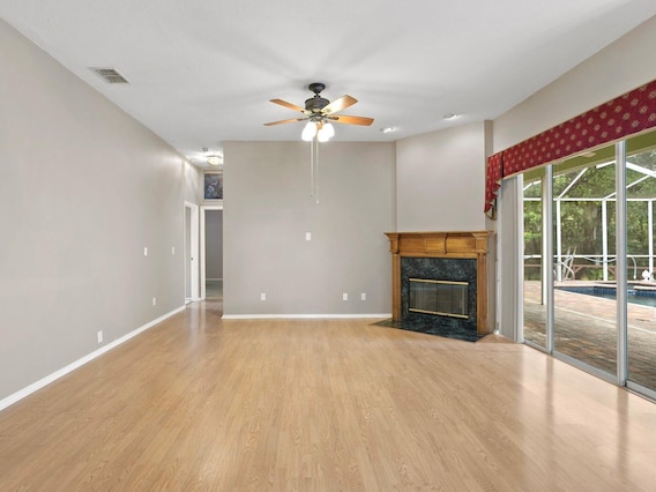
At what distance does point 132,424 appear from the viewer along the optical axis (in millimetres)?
2549

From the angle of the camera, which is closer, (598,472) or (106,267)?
(598,472)

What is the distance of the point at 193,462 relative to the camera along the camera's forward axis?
209 cm

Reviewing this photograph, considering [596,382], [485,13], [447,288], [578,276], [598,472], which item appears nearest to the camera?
[598,472]

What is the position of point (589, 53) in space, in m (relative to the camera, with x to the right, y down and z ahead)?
(2.42, -1.78, 3.39)

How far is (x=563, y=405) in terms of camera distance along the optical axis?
112 inches

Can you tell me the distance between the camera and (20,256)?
300 centimetres

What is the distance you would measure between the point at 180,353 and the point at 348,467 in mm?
2805

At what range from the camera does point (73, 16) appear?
2795mm

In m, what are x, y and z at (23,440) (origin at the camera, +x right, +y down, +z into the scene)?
(-1.94, 1.24, 2.34)

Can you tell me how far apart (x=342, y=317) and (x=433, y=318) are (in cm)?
150

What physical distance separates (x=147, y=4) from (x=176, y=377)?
3097 mm

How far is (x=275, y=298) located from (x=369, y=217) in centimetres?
212

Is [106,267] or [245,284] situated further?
[245,284]

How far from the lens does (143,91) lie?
420 centimetres

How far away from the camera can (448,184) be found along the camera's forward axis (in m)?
5.63

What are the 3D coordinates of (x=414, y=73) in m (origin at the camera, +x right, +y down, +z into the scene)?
(0.89, -1.79, 3.80)

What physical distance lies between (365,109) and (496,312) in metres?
3.36

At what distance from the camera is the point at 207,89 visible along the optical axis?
13.5 feet

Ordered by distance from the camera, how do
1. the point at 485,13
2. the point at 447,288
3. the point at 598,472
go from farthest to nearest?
the point at 447,288 → the point at 485,13 → the point at 598,472

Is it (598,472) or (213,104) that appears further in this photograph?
(213,104)

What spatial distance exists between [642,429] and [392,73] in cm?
360

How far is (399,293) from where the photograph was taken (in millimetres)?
5969
